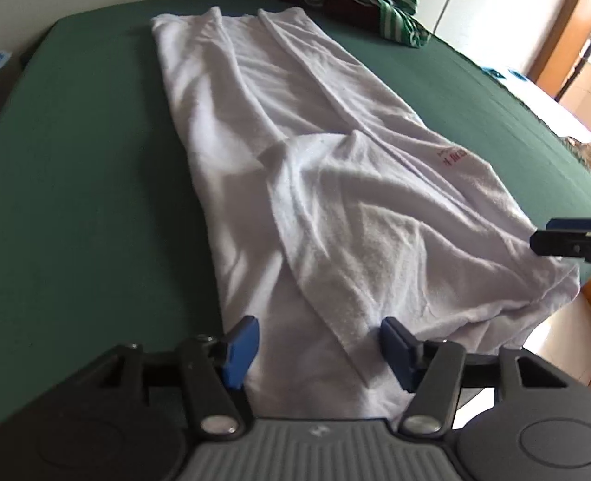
How much distance separates the camera from pixel 546,464?
3.8 centimetres
Which is the closer of the two, pixel 291,43 or the green desk at pixel 80,191?
The green desk at pixel 80,191
Pixel 565,359 nearer to the lens than pixel 41,338?
No
What's the as-the-crow-flies distance from the green desk at pixel 80,191 to pixel 364,155?
21.6 centimetres
Which is farther from the spot the photo was taken from, pixel 217,160 or pixel 371,246?
Pixel 217,160
distance from camera to pixel 364,155?
25.3 centimetres
How much distance lies between pixel 546,464 and pixel 41,338, point to point?
22.0 centimetres
